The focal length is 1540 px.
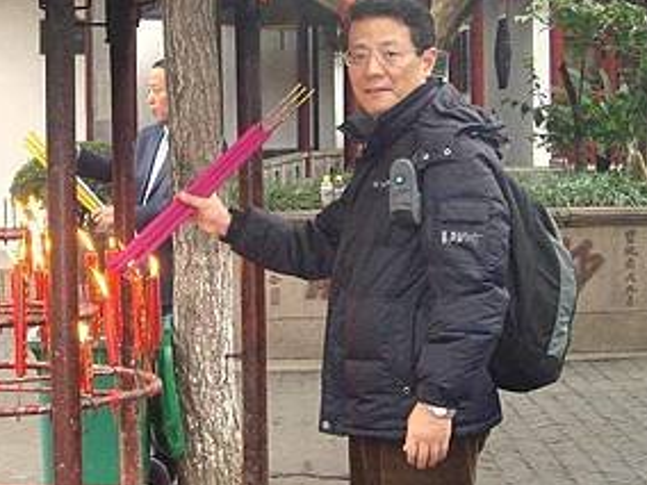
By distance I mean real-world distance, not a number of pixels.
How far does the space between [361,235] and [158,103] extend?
3.05 metres

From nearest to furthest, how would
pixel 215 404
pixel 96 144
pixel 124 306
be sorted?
pixel 124 306
pixel 215 404
pixel 96 144

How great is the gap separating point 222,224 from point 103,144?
8.68 m

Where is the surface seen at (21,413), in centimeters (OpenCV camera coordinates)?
(-80, 45, 407)

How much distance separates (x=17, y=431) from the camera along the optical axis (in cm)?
877

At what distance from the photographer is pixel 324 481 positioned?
746 centimetres

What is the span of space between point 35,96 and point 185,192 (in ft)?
31.8

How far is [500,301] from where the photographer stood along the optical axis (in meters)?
3.71

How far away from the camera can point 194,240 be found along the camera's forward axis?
6428 mm

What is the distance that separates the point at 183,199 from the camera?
4270mm

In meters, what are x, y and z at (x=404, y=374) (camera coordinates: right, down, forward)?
(0.20, 0.32, 3.83)

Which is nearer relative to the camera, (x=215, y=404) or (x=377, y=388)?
(x=377, y=388)

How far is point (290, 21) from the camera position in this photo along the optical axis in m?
17.0

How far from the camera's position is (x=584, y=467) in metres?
7.75

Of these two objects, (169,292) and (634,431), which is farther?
(634,431)

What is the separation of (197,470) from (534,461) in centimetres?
214

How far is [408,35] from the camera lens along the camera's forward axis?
3973 millimetres

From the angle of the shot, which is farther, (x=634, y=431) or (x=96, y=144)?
(x=96, y=144)

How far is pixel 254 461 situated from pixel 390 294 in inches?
42.7

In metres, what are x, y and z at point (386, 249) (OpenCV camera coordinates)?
(0.16, 0.02, 3.90)

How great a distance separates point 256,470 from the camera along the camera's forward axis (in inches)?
186

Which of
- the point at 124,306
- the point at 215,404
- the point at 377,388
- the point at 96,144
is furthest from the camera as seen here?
the point at 96,144

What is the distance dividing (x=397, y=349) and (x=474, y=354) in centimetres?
24
